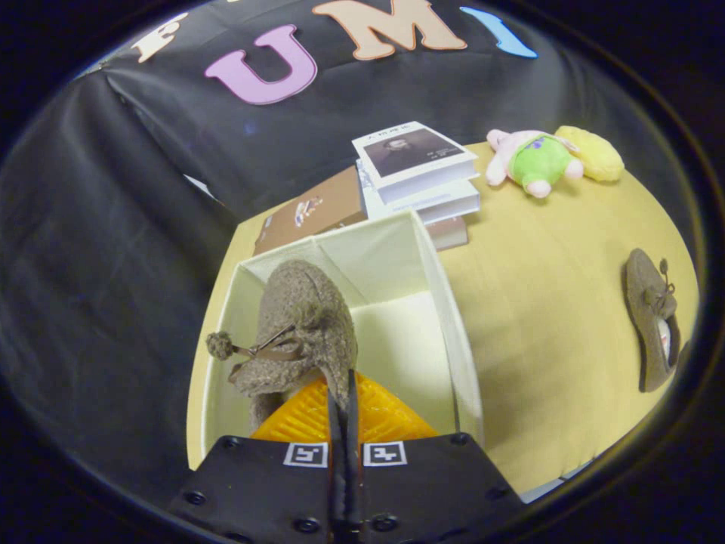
Subtracting the depth of the surface at (436, 145) from that of the surface at (194, 307) gives 21.6 centimetres.
Subtracting the depth of the surface at (526, 307) from that of the surface at (452, 248) gives 9.5 centimetres.
Subtracting the depth of the surface at (374, 239) from that of the surface at (419, 105) gives 32.1 centimetres.
The distance from the camera to the surface at (314, 421) is 8.8 centimetres.
The actual distance between the surface at (314, 421) and the surface at (419, 105) is close to 80.6 centimetres.
The segment joining the surface at (194, 307) and the surface at (452, 248) has a length of 66.4 centimetres.
From the surface at (374, 239) to the surface at (526, 307) it is 22.1 centimetres.
